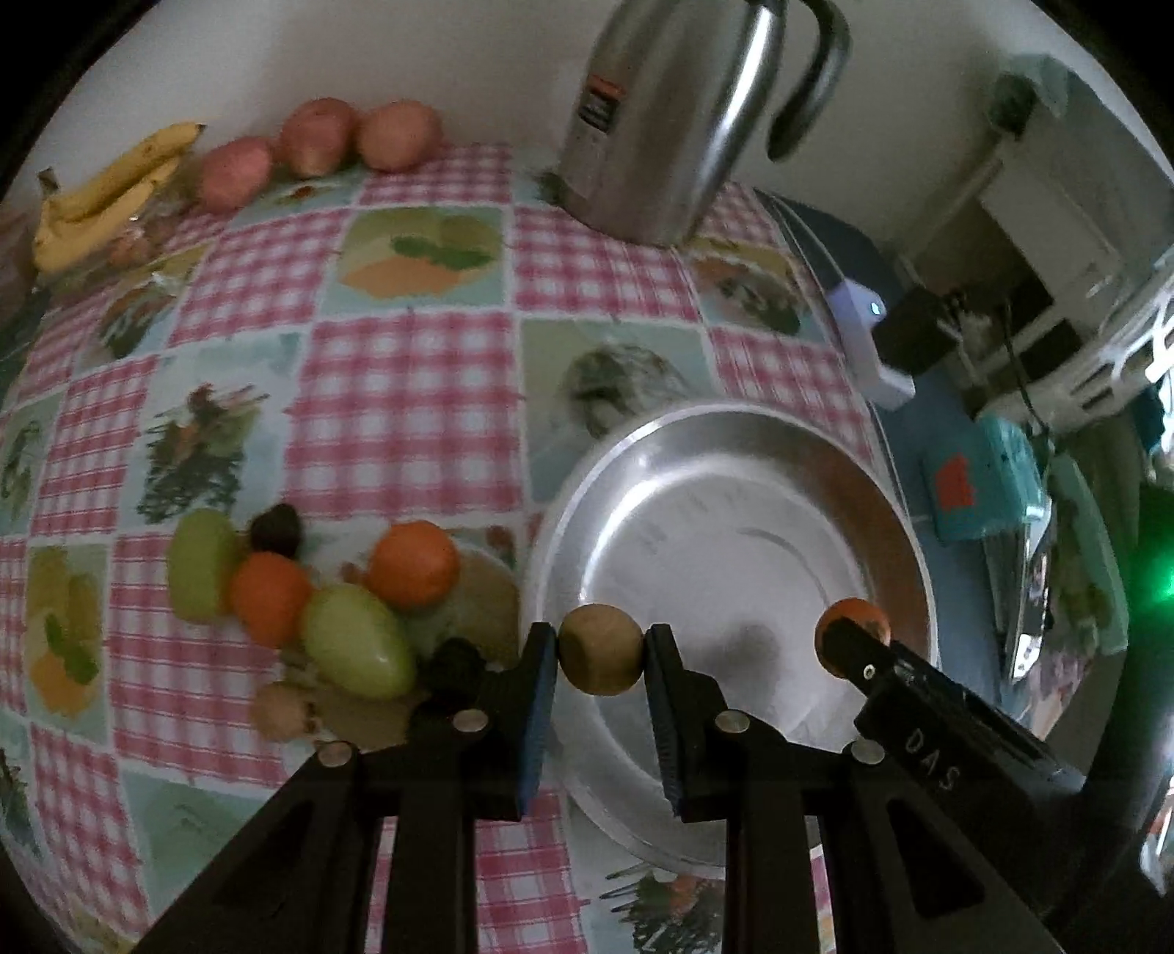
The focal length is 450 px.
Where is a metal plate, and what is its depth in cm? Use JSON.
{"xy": [723, 521], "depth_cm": 22.9}
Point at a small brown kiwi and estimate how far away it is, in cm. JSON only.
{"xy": [601, 641], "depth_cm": 11.1}
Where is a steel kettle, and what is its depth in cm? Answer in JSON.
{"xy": [621, 183], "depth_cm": 24.9}
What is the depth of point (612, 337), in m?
0.252
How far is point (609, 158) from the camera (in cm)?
23.3
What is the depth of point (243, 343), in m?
0.194
